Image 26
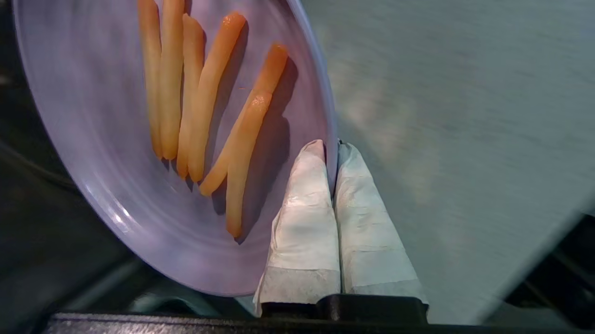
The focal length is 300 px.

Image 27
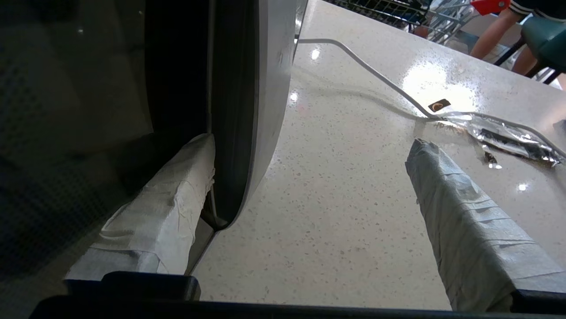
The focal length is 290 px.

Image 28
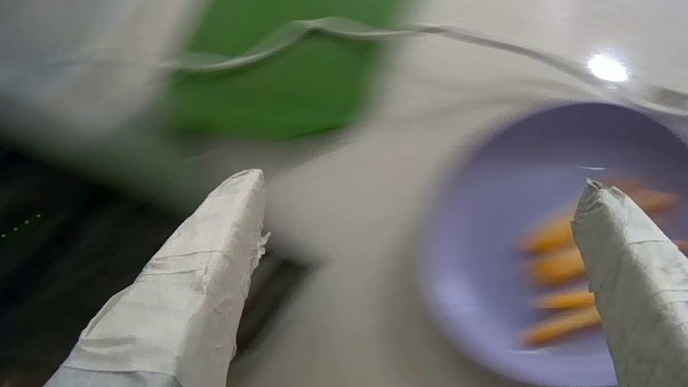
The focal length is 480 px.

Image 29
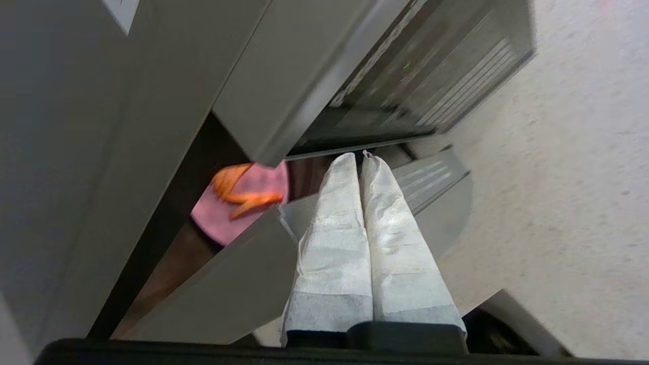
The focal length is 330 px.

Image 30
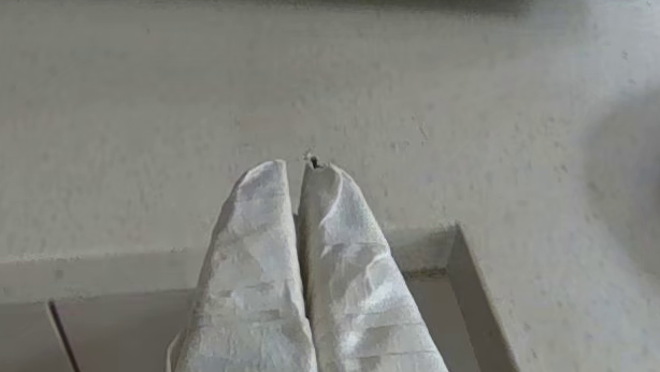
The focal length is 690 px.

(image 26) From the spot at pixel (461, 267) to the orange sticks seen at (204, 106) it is 19.6 cm.
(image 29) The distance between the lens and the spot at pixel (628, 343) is 29.8 cm.
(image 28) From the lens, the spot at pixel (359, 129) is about 47.3 cm away.
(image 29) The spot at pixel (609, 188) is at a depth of 28.5 cm.
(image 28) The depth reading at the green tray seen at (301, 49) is 53.9 cm.
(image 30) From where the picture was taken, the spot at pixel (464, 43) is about 47.5 cm away.
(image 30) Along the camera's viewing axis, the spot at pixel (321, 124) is 41.1 cm out.
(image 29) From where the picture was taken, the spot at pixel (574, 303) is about 31.6 cm away.
